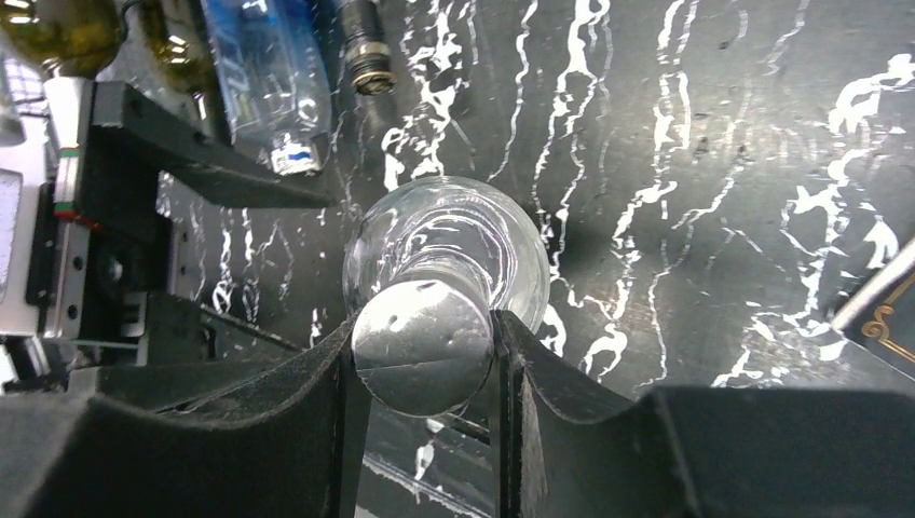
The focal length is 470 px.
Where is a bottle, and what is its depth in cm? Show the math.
Position in the image: (271, 72)
Edge pixels: (222, 93), (325, 71)
Size in pixels = √((325 − 222)² + (93 − 71)²) = 105 px
True size ≈ 7.9 cm
Distance = focal length × true size / size in pixels = 470 × 7.9 / 105 = 35.4 cm
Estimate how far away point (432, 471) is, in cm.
39.8
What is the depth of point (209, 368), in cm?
21.7
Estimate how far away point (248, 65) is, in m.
0.342
